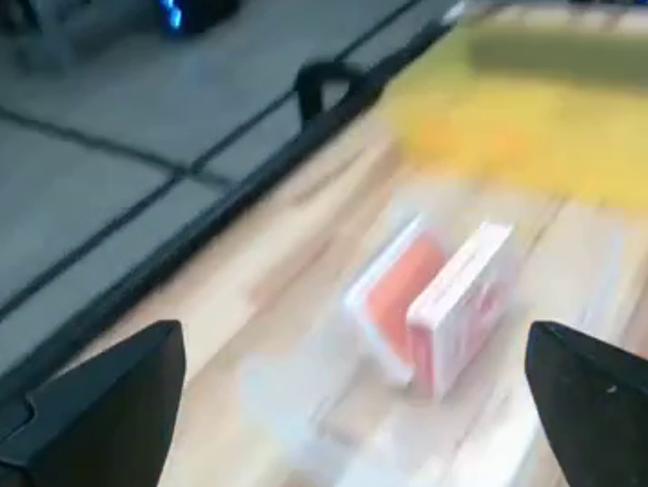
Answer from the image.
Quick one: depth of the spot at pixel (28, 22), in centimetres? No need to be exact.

approx. 351 cm

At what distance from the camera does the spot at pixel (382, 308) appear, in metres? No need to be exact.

approx. 0.35 m

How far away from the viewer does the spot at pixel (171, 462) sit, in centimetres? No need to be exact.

approx. 35 cm

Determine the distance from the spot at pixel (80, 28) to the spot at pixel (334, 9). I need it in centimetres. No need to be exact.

approx. 160 cm

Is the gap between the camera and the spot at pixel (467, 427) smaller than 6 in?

nope

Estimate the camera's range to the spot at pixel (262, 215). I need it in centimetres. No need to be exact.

approx. 54 cm

